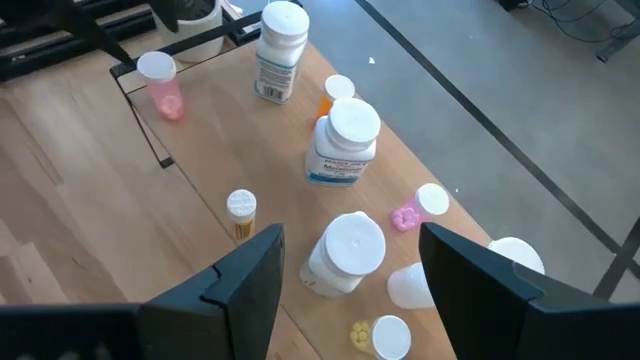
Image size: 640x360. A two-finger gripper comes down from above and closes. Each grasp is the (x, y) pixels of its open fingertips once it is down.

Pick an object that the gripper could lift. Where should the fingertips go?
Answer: [[400, 188], [433, 234]]

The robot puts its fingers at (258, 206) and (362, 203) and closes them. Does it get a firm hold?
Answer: No

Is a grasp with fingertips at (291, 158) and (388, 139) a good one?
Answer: Yes

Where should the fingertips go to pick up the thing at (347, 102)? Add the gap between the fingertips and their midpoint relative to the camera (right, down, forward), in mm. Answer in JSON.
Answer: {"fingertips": [[303, 122], [383, 164]], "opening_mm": 73, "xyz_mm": [14, -30, 261]}

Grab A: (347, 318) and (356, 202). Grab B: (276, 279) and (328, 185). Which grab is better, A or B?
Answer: A

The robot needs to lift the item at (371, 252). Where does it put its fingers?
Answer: [[315, 218], [371, 296]]

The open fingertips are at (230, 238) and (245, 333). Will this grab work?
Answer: No

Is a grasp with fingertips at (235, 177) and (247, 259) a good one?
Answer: Yes

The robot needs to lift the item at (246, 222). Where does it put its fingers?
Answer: [[213, 215], [268, 217]]

